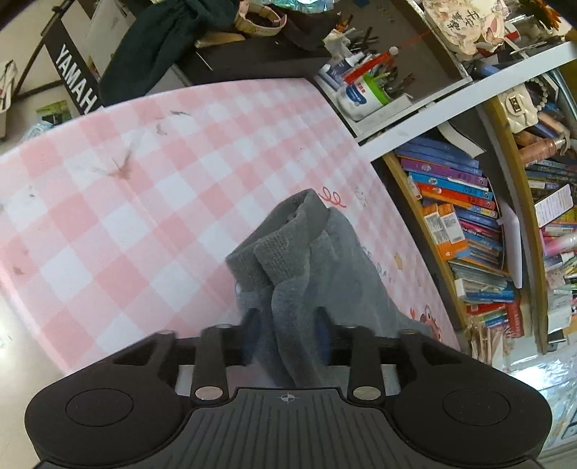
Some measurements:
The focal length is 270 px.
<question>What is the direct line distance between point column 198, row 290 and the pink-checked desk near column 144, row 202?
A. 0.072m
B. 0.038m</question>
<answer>A</answer>
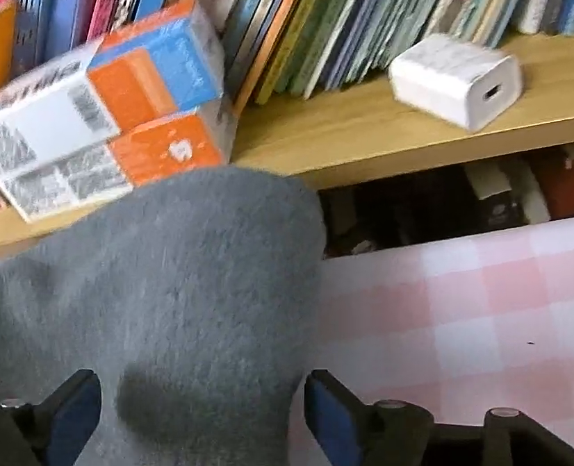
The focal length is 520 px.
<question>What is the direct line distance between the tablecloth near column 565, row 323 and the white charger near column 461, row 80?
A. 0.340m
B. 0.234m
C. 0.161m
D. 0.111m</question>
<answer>D</answer>
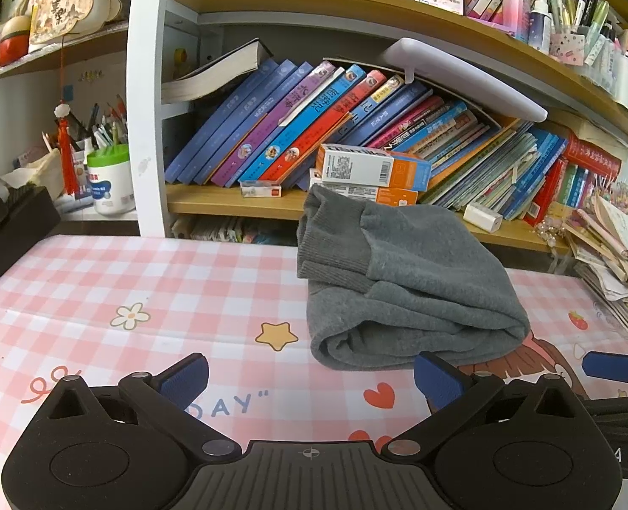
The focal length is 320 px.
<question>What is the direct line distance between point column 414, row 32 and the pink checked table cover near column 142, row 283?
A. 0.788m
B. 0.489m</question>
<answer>B</answer>
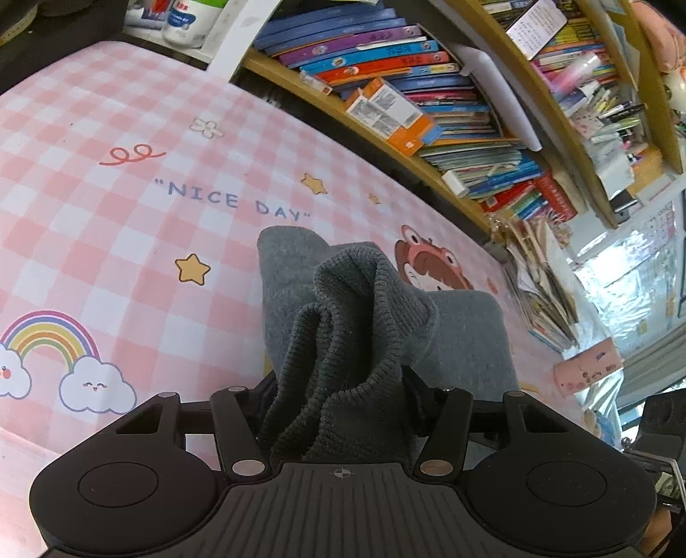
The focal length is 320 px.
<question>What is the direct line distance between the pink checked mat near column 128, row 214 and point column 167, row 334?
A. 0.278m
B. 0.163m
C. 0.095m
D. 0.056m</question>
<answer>C</answer>
